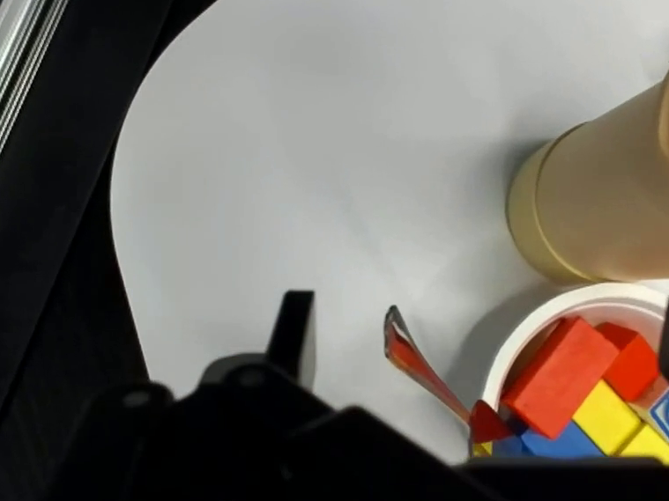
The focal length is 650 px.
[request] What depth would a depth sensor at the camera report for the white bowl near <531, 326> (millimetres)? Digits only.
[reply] 336
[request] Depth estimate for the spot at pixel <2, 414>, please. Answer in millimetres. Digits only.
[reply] 378
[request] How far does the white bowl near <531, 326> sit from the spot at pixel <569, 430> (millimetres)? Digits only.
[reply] 64
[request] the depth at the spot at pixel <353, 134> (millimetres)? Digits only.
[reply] 396
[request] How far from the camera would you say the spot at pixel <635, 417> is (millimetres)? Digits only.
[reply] 356
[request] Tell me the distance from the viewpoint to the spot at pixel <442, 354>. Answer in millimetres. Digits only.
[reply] 391
